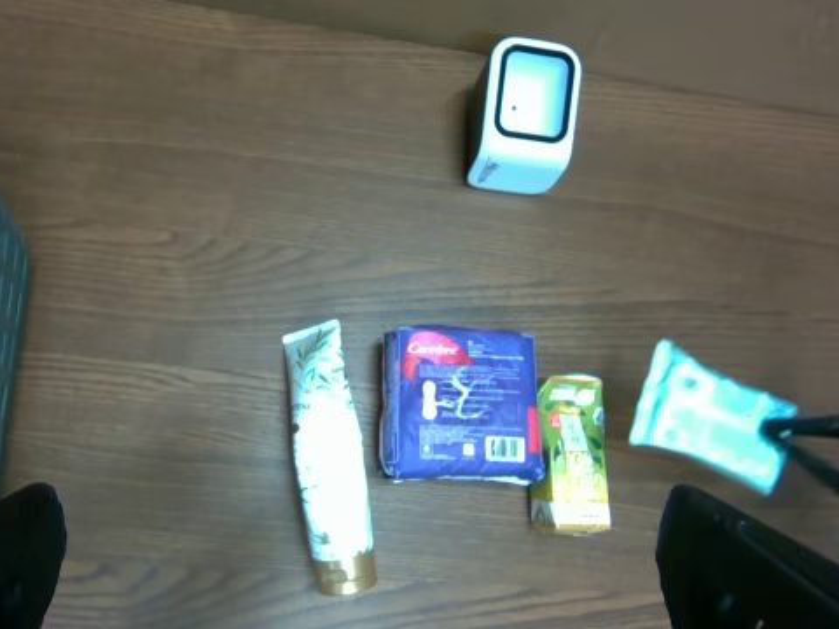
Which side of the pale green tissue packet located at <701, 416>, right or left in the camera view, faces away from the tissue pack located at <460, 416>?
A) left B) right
B
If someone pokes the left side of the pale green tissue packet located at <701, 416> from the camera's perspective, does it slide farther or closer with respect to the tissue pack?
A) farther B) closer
A
